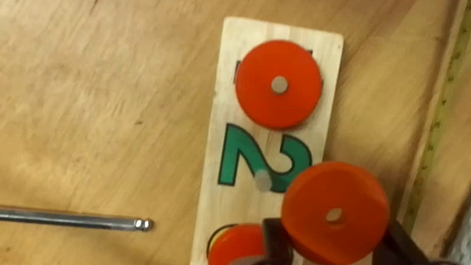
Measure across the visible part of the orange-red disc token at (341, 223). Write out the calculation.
Actual size ≈ 3.7 cm
Edges: (312, 166), (360, 259)
Apparent size = √((360 − 312)² + (259 − 166)²) = 105 px
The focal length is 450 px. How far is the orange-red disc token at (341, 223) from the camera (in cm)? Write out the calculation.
Depth = focal length × actual size ÷ apparent size = 450 × 3.7 ÷ 105 = 15.9 cm
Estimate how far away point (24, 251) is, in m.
0.22
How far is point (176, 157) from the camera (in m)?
0.21
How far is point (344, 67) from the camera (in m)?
0.21
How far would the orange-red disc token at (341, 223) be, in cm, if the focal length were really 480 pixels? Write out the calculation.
Depth = focal length × actual size ÷ apparent size = 480 × 3.7 ÷ 105 = 16.9 cm
